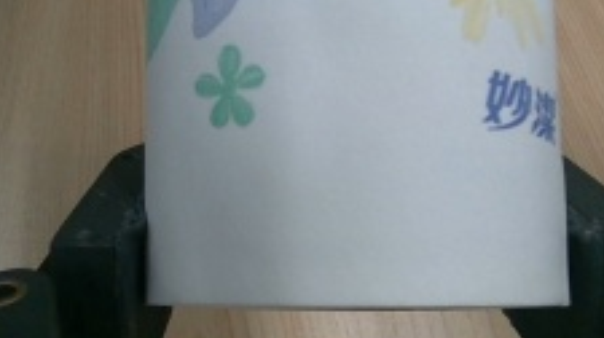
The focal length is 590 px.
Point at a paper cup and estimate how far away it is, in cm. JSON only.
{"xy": [355, 130], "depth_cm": 6.3}
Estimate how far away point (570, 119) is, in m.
0.240
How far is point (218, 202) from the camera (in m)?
0.067
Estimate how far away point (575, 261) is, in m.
0.072
